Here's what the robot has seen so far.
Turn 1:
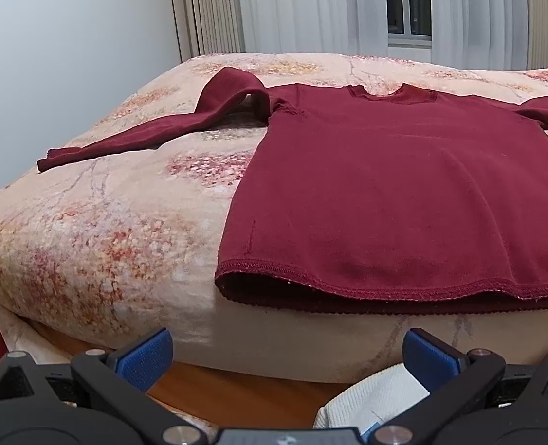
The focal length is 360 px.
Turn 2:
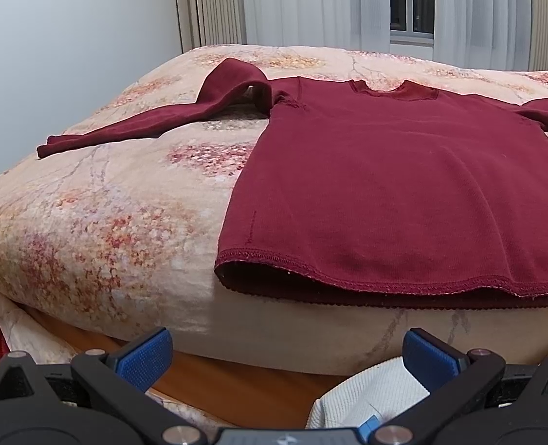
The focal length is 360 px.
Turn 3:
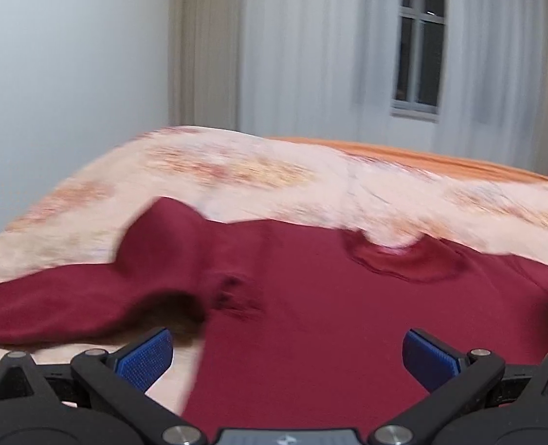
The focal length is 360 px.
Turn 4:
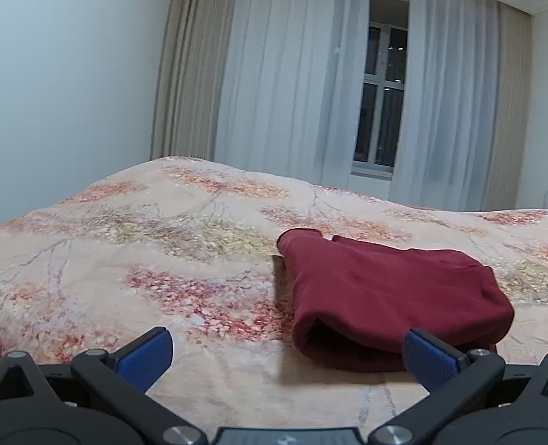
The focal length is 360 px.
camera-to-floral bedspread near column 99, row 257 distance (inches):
15
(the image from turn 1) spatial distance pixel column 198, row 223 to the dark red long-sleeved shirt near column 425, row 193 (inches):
7
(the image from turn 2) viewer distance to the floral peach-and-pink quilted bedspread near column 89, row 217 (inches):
11
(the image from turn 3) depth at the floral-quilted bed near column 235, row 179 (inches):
22
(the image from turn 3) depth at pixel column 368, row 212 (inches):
20
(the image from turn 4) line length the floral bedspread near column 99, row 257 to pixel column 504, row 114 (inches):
131
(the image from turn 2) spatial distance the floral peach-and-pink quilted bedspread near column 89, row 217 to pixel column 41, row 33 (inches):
64
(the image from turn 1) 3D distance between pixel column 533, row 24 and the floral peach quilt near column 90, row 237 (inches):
131
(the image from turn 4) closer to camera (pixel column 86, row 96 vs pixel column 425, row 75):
pixel column 86, row 96
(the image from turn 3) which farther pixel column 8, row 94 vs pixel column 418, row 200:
pixel column 8, row 94
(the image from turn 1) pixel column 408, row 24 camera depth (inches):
117
